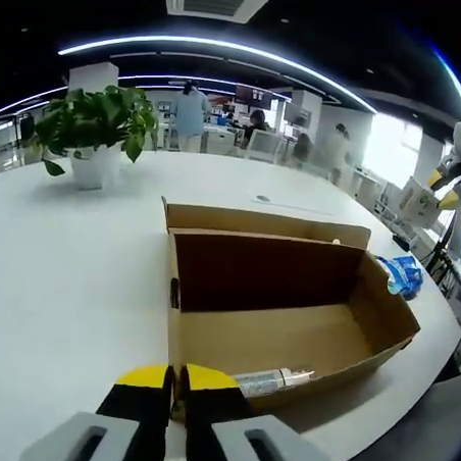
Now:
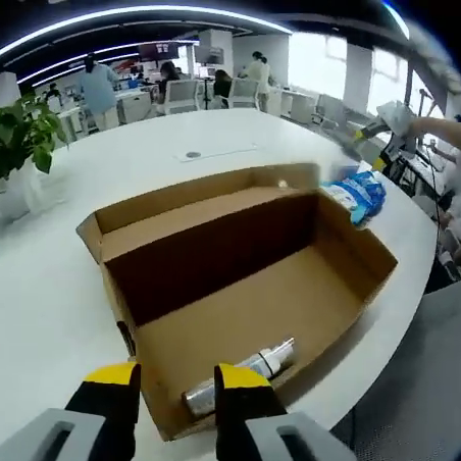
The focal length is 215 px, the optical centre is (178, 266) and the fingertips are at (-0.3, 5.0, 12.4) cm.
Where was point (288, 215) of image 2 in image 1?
[335, 263]
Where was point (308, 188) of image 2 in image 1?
[357, 247]
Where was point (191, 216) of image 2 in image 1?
[255, 234]
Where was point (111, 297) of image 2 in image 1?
[175, 260]
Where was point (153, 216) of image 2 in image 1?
[216, 230]
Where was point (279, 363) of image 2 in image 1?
[294, 384]
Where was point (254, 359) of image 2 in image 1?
[273, 374]
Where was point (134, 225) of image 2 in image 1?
[199, 229]
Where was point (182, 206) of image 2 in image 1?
[244, 231]
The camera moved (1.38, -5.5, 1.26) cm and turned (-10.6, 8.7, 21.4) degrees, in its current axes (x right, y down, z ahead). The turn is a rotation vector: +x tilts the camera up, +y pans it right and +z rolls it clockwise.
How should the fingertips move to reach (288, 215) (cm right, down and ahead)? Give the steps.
In image 1: (335, 263)
Lens distortion: too large to triangulate
Depth by eye ≈ 24.7 cm
Right of the camera ≈ 14.2 cm
Down from the camera ≈ -6.5 cm
From the fingertips = (right, down, depth) - fingertips = (14.2, -6.5, 24.7) - (-0.3, 5.0, 12.4) = (14.5, -11.5, 12.3) cm
Between the fingers? no
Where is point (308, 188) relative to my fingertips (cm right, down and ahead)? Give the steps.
In image 1: (357, 247)
Lens distortion: too large to triangulate
Depth by eye ≈ 23.9 cm
Right of the camera ≈ 17.6 cm
Down from the camera ≈ -10.6 cm
From the fingertips = (right, down, depth) - fingertips = (17.6, -10.6, 23.9) - (-0.3, 5.0, 12.4) = (17.9, -15.6, 11.5) cm
Between the fingers? no
